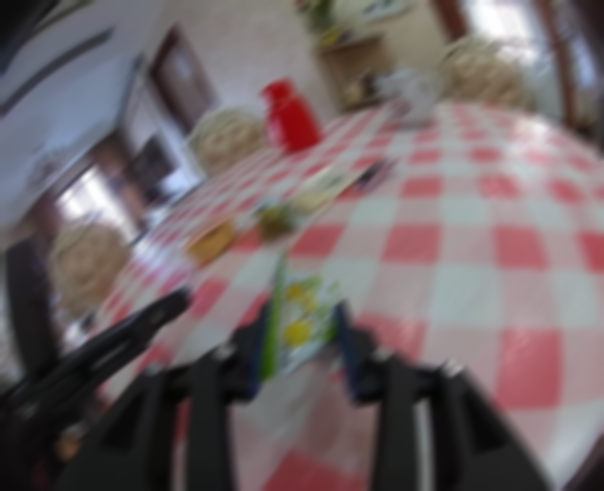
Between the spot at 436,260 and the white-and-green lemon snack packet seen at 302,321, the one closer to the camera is the white-and-green lemon snack packet seen at 302,321.
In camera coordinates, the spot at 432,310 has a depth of one hundred forty-eight millimetres.
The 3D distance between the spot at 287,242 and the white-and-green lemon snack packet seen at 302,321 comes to one hundred ninety-nine millimetres.
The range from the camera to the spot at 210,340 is two hundred eleven millimetres.
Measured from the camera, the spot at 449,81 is eight hundred thirty-one millimetres away.
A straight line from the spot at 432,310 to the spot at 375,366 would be one hundred five millimetres long.
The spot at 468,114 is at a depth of four hundred forty-one millimetres.
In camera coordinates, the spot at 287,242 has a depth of two hundred ninety-four millimetres.
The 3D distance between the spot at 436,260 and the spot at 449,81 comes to one thousand three hundred thirty-nine millimetres.
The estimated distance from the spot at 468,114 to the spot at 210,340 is seven hundred sixty-six millimetres.
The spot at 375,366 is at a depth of sixty-nine millimetres.
